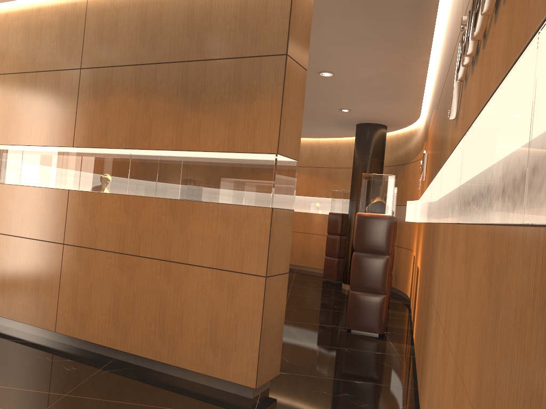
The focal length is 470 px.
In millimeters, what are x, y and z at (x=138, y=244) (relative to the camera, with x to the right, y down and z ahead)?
(-1154, 340, 4052)

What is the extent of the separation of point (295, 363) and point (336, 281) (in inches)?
230

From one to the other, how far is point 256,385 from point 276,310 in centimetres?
57

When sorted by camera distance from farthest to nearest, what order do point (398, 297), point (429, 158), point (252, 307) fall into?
point (398, 297), point (429, 158), point (252, 307)

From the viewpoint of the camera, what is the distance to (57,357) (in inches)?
160

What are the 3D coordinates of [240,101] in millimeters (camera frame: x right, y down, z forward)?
(-251, -802, 3676)

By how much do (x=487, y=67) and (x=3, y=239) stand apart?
15.8ft

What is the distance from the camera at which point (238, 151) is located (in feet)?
12.0

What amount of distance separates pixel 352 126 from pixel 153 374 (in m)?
7.14

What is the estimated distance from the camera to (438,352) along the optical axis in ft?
7.92

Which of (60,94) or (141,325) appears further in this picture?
(60,94)

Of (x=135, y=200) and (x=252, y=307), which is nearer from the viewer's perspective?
(x=252, y=307)

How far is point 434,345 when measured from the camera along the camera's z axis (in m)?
2.66

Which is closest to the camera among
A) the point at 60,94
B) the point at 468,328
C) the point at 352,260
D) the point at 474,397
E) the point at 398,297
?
the point at 474,397

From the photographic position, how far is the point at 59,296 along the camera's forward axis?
4437 millimetres

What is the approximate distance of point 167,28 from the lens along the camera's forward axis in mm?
4031

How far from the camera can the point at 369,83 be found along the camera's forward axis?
21.6 ft

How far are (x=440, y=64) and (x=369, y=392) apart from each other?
3.33 m

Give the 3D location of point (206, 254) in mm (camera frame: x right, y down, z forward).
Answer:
(-530, 399, 3745)

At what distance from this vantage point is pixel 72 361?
3991 millimetres

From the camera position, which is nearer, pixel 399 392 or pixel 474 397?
pixel 474 397

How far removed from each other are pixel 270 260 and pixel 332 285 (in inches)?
255

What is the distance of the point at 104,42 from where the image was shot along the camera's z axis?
171 inches
